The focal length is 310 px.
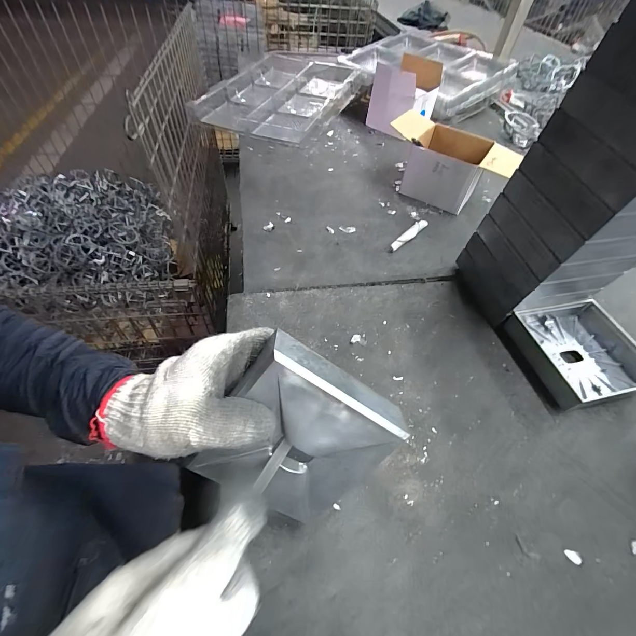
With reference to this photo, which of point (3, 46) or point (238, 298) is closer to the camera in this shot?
point (238, 298)

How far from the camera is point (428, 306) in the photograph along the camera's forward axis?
48.4cm

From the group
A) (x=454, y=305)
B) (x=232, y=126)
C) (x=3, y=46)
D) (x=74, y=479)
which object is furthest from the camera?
(x=3, y=46)

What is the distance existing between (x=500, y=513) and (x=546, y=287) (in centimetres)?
26.6

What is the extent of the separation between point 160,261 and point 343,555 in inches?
48.68

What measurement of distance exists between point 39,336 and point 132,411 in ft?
0.528

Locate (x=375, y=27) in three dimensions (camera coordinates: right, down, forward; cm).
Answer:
(26.4, -133.9, 143.9)

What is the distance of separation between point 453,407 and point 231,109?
0.985 m

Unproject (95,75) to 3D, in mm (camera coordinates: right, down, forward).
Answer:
(-898, -979, 1262)

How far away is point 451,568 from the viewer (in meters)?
0.283

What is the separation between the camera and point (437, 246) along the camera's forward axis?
56.9cm

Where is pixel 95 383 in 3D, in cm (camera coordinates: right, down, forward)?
(-18.2, 5.3, 25.5)

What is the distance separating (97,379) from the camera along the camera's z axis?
0.843 feet

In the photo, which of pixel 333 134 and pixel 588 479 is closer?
pixel 588 479

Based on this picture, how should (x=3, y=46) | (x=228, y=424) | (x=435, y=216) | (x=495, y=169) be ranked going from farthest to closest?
(x=3, y=46) > (x=435, y=216) > (x=495, y=169) > (x=228, y=424)

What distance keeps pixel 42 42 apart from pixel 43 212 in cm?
63.3

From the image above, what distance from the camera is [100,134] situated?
56.45 inches

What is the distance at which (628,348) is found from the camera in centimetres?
41.6

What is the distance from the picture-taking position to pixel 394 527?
301mm

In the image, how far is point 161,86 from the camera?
2.347 ft

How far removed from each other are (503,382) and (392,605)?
27.9 centimetres

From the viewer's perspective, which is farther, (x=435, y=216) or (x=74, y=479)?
(x=435, y=216)

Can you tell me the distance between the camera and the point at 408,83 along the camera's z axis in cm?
69.6
